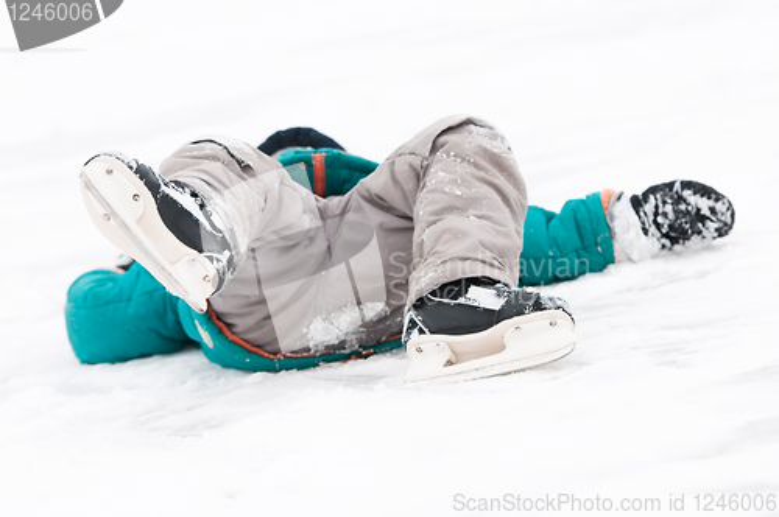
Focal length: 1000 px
How much distance separates the camera from the child lying on snow at [356, 253]? Give it in meters. -> 1.39
What's the camera's distance to the jacket sleeve at [122, 316]? Give it in meters. -> 1.59
Checking: how far is the skate blade at [491, 349] from my camera right now? Give it in meters. -> 1.19
how far away is the turquoise jacket at [173, 323] from the skate blade at [491, 349]
Give it in meters. -> 0.62
Could you tell me how far apart the child lying on snow at [356, 253] and the skate boot at [483, 330] really are? Give it in meters. -> 0.28
If I'm looking through this camera, how far away is the skate boot at [483, 330]? Give it in meters. -> 1.18
Determine the distance from the jacket sleeve at [122, 316] to pixel [175, 251]. Give it in meters. -> 0.51
